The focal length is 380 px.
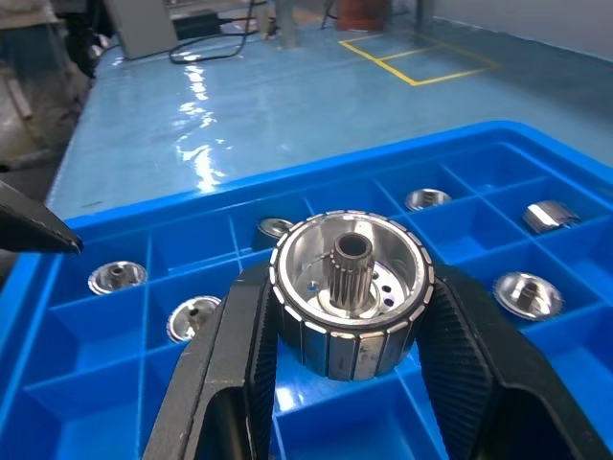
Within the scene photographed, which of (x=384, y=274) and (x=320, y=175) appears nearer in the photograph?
(x=384, y=274)

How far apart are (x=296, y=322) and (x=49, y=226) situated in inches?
3.74

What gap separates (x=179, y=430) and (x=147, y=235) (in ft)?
0.629

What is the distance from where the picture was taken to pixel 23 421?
15.1 centimetres

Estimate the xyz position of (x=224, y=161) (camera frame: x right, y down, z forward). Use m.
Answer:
(-0.082, -0.074, 0.411)

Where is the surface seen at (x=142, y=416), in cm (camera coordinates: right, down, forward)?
(-6.4, 7.5, 15.2)

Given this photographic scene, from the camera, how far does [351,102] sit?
1.658 feet

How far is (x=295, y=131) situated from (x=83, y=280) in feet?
0.969

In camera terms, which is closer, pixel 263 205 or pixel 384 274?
pixel 384 274

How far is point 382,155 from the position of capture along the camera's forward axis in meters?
0.240

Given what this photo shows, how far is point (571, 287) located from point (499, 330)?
0.147 meters

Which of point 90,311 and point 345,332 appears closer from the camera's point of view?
point 345,332

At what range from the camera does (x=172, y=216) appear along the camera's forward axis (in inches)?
8.95

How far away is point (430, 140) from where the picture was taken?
0.243 meters

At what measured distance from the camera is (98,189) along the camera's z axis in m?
0.399

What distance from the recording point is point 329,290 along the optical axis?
0.083m

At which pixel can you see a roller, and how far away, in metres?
(351, 281), 0.078 metres

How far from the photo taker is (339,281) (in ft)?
0.261
